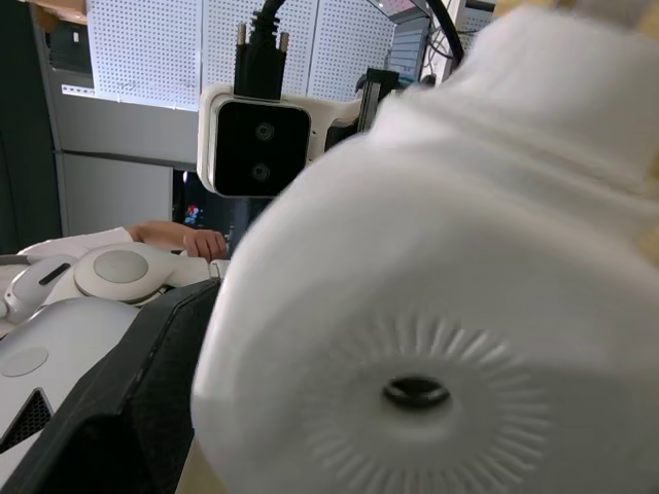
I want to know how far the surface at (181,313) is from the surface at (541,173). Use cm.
6.3 cm.
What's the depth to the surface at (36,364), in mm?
181 mm.
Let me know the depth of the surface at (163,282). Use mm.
301 mm.
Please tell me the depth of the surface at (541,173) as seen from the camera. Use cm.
5.2 cm.
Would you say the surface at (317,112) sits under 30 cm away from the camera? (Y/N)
Y.
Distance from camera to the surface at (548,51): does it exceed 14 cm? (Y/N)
N.
